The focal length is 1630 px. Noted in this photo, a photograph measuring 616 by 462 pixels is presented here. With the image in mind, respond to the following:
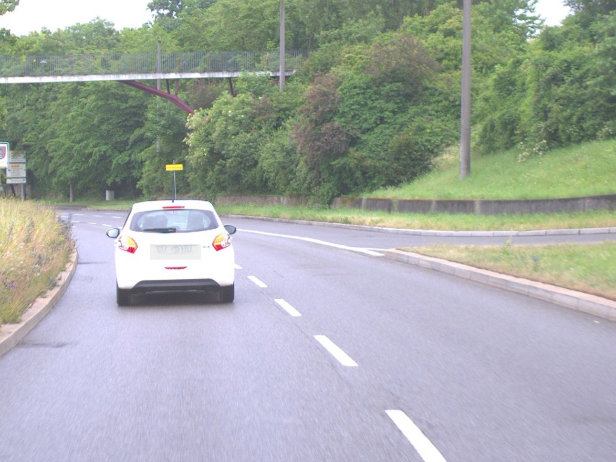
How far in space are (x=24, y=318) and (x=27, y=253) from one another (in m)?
4.76

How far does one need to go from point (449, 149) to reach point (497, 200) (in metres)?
15.8

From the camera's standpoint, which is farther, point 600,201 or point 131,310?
point 600,201

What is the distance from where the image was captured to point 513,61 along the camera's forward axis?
71893mm

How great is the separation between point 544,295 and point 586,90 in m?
32.3

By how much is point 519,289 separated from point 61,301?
6.49 metres

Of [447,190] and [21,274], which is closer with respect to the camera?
[21,274]

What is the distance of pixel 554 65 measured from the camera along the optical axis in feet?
180

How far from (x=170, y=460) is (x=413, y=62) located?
59945 millimetres

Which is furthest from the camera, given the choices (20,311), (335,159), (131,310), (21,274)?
(335,159)

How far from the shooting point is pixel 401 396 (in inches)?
485

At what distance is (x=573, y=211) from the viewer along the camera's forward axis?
4495 cm

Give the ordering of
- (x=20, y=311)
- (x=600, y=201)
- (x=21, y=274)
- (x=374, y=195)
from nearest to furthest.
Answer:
(x=20, y=311), (x=21, y=274), (x=600, y=201), (x=374, y=195)

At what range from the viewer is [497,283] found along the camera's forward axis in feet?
80.5

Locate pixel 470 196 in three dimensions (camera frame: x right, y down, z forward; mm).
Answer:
(5171, -1091, 52207)

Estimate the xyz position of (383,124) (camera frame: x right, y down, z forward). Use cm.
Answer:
(309, -434, 6732)

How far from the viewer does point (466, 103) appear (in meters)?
67.1

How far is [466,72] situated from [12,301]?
174 feet

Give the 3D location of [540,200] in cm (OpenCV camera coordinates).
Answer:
(659, -85, 4661)

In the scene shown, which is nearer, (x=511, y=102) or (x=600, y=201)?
(x=600, y=201)

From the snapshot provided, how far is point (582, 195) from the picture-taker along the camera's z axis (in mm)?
45382

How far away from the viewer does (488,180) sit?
55086 mm

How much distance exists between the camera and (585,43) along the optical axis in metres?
56.0
